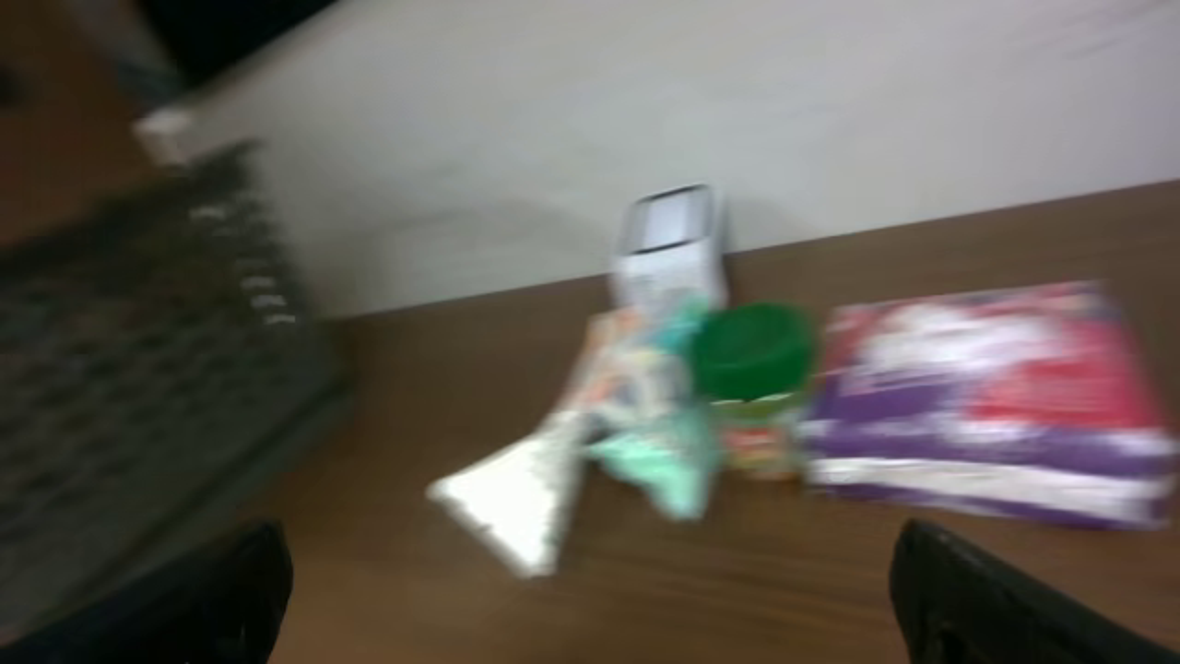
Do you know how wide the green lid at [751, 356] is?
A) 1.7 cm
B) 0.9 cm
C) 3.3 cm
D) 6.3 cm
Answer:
D
